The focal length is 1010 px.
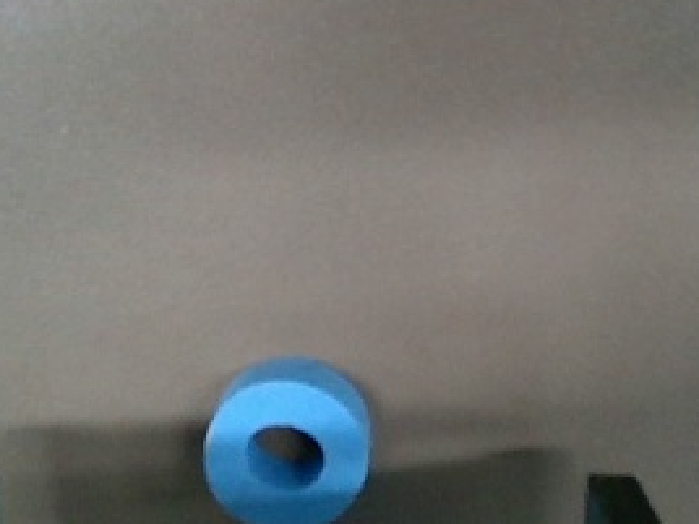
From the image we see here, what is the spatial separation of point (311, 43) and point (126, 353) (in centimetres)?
5.6

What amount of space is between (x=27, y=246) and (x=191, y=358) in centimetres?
3.0

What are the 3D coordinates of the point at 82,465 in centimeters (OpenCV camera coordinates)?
(-4.2, 3.2, 16.5)

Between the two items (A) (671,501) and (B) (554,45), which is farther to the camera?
(A) (671,501)

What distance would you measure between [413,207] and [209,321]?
3.6 cm

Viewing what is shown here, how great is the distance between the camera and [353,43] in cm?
14.1

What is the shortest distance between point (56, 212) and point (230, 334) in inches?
1.26

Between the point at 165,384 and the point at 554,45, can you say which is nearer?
the point at 554,45

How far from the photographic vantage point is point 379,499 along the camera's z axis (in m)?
0.164

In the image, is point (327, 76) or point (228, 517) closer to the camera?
point (327, 76)

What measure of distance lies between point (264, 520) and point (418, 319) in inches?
1.48

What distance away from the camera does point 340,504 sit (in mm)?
156

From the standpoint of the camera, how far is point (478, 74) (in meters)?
0.142

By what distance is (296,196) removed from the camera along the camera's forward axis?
14.9cm

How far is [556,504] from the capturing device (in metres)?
0.163

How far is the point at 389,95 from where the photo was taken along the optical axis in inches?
5.64

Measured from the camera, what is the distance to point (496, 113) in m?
0.143

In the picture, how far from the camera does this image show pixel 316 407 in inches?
5.93

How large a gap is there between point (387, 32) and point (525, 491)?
7.5cm

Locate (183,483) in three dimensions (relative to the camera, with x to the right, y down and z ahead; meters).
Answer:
(-0.026, 0.034, 0.165)

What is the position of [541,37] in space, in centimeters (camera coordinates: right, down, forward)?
(2.7, -3.2, 13.9)
